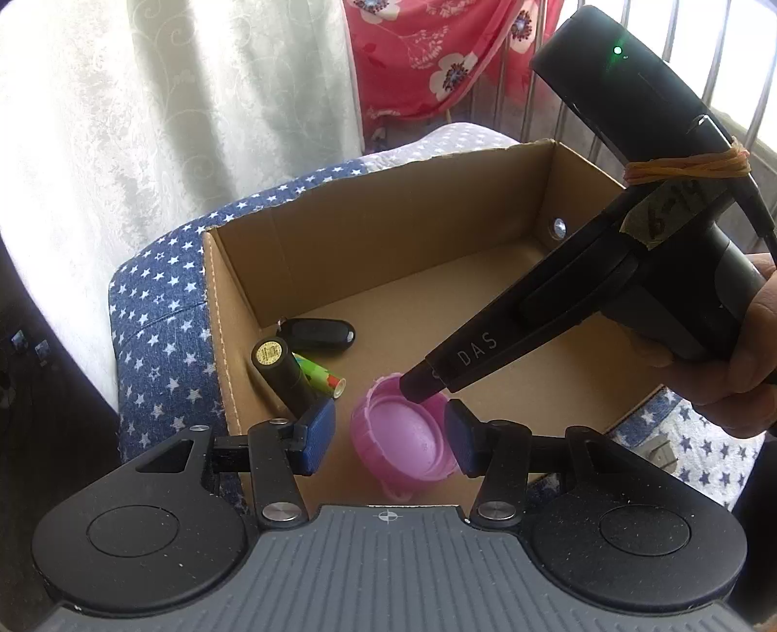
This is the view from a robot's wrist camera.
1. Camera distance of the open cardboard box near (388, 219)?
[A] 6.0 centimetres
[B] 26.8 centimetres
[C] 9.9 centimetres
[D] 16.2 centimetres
[B]
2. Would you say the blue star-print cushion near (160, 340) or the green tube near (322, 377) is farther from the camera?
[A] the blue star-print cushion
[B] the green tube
[A]
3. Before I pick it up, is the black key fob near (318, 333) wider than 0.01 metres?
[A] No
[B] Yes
[B]
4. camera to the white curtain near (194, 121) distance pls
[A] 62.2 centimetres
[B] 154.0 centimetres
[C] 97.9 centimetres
[A]
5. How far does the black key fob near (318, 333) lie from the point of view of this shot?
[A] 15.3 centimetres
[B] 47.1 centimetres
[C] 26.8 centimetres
[C]
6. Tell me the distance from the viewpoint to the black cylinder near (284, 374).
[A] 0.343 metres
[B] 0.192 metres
[B]
